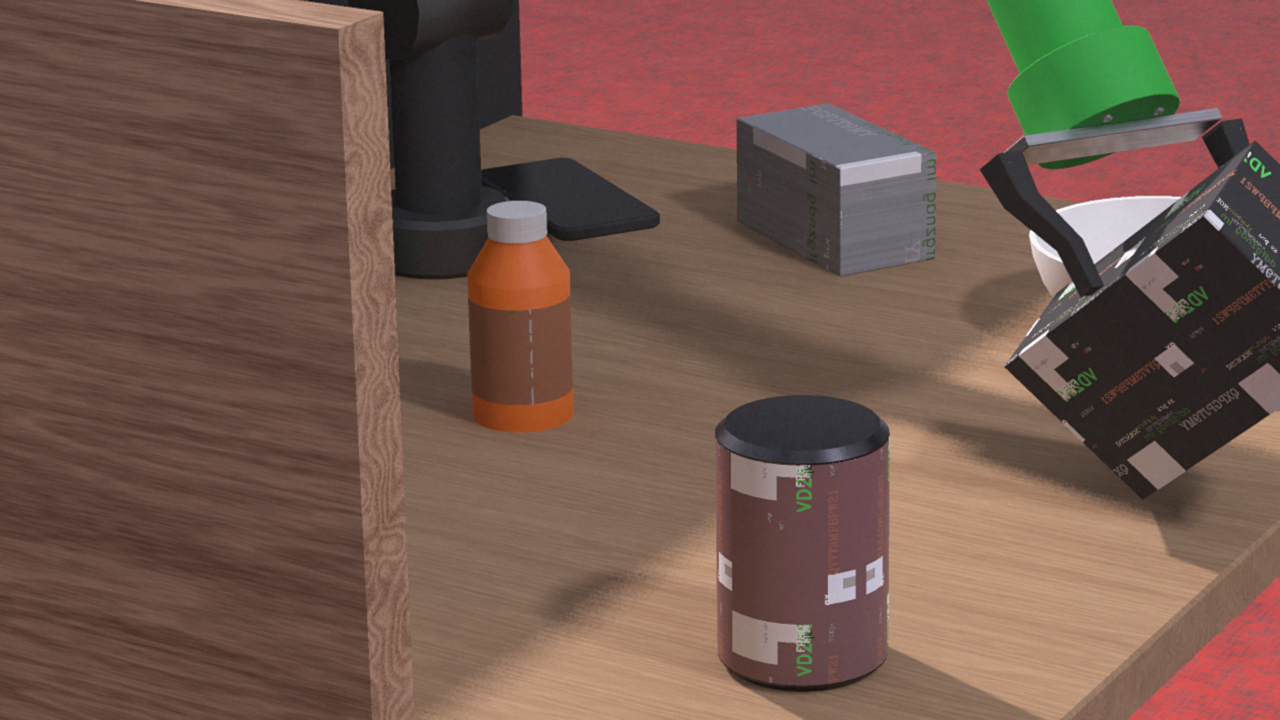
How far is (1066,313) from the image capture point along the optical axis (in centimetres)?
160.2

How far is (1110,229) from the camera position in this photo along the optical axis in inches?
75.50

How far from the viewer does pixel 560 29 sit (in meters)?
5.617

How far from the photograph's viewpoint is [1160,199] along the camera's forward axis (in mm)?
1919

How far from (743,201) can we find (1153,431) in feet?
1.660

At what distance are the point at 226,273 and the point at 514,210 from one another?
80.6cm

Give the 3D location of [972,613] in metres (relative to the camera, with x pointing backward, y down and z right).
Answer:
(-1.527, 0.113, 0.148)

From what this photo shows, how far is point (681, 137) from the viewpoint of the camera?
501.0 cm

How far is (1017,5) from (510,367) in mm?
320

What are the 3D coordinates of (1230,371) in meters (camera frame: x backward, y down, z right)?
(-1.559, 0.005, 0.269)

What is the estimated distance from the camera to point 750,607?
1.445 metres

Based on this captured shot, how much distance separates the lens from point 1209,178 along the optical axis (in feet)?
5.153

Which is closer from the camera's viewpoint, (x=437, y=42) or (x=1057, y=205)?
(x=437, y=42)

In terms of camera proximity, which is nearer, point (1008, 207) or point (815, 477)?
point (815, 477)

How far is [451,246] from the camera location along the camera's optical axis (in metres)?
1.970

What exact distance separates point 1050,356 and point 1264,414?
0.106 metres

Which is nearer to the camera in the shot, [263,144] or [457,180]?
[263,144]
